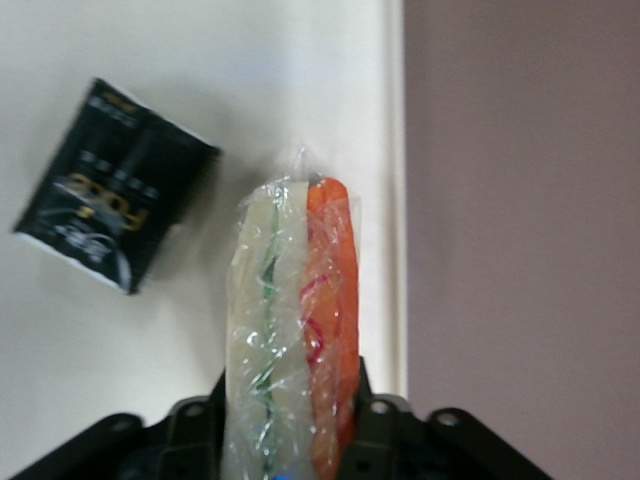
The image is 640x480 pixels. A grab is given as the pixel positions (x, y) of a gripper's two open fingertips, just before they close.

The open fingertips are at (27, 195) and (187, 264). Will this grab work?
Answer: Yes

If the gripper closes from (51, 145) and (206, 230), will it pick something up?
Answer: Yes

